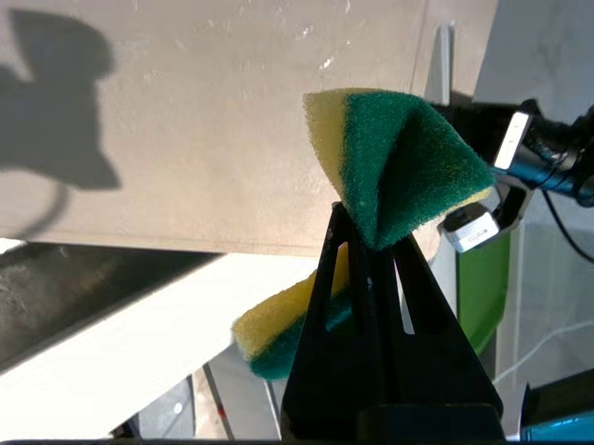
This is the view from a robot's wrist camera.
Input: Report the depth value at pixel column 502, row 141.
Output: About 290 millimeters.
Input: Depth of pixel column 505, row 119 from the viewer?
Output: About 293 millimeters.
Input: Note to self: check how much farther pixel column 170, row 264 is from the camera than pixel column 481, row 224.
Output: About 62 millimeters.
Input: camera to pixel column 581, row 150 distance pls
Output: About 310 millimeters.
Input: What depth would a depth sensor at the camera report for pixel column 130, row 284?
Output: About 383 millimeters.
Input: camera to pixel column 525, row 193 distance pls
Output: About 336 millimeters.
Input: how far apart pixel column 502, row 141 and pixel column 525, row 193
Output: About 74 millimeters.
